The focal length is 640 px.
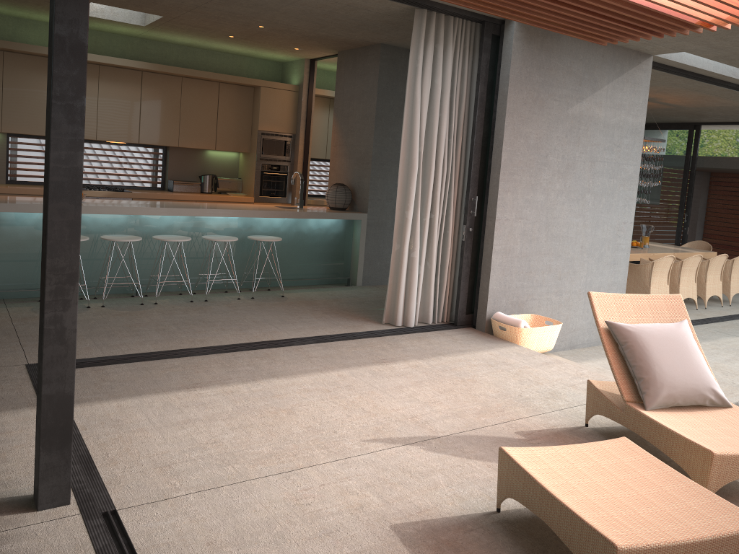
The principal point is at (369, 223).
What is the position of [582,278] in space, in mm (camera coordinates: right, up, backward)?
(2282, -594, -6847)

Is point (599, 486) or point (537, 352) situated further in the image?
point (537, 352)

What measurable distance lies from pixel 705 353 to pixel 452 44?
4.52 metres

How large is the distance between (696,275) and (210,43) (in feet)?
26.3

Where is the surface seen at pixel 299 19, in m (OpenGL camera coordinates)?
(-0.73, 2.14, -6.67)

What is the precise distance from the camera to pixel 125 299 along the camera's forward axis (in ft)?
20.5

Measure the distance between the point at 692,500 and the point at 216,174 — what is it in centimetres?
797

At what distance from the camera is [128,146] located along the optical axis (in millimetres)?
8847

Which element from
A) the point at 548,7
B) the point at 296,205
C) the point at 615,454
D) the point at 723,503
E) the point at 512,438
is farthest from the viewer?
the point at 296,205

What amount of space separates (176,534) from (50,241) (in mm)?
1250

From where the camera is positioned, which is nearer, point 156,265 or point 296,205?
point 156,265

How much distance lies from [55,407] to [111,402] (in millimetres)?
1267

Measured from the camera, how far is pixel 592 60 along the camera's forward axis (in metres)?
6.52

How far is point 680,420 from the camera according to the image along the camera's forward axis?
135 inches

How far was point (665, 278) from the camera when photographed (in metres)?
9.13

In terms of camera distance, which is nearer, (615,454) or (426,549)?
(426,549)

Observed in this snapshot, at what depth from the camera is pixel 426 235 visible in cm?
604

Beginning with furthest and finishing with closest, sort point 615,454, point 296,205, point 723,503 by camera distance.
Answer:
point 296,205, point 615,454, point 723,503

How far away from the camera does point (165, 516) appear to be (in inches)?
103

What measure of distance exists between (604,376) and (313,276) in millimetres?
3716

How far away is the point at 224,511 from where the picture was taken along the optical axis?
2.70 m

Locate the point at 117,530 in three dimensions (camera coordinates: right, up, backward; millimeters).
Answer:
(-975, -1188, -2466)

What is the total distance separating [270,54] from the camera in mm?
9097
